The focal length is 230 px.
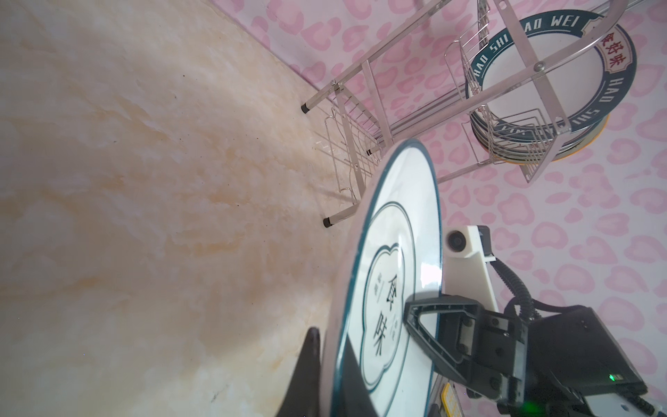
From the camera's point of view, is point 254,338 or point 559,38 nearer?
point 254,338

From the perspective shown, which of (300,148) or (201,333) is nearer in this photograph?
(201,333)

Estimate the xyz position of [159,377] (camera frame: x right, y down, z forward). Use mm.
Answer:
(-123, 117, 173)

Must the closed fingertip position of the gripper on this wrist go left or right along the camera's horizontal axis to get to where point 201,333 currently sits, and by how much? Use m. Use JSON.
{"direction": "left", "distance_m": 0.107}

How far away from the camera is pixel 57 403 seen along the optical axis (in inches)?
5.28

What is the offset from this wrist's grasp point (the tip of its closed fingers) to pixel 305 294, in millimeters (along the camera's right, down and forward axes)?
(-26, 60, 228)

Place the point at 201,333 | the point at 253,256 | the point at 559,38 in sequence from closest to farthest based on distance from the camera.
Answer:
the point at 201,333 → the point at 253,256 → the point at 559,38

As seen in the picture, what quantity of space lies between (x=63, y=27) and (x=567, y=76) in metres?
0.64

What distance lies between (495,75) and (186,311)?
556 mm

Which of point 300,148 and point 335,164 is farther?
point 335,164

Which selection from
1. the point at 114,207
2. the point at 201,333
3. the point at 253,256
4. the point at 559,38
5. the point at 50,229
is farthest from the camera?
the point at 559,38

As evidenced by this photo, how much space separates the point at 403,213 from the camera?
160mm

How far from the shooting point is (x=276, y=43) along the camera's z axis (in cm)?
47.2

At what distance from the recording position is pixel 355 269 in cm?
7.6

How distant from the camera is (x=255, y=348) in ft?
0.79

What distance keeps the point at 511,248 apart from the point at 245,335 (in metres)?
0.76

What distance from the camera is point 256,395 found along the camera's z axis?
22.6 centimetres

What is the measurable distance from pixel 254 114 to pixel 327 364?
353mm

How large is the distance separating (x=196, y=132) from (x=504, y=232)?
804 millimetres

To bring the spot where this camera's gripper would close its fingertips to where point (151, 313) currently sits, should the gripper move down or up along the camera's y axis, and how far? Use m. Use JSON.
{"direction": "down", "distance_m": 0.026}

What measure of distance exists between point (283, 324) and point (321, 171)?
27.3cm

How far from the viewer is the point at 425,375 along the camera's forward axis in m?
0.20

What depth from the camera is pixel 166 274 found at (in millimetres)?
197

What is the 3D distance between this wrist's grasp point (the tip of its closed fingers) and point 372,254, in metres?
0.06

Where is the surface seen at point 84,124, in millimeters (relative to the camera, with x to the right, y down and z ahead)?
(-190, -62, 184)

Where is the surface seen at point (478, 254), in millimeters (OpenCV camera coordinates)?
(153, 42, 230)

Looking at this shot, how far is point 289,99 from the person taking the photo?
0.45 m
